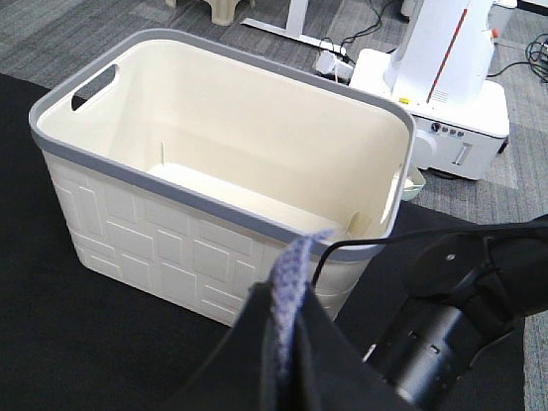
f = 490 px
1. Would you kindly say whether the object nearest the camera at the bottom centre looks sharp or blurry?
It looks blurry, while the things further away are clearer.
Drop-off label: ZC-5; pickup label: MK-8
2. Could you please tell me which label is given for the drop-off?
The drop-off label is ZC-5.
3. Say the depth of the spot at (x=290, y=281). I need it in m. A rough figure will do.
That's 0.11 metres.
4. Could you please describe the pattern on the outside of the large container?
Its outer sides have a raised pattern of rectangles, rather like woven strips or bricks.
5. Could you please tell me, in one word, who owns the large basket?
Unknown
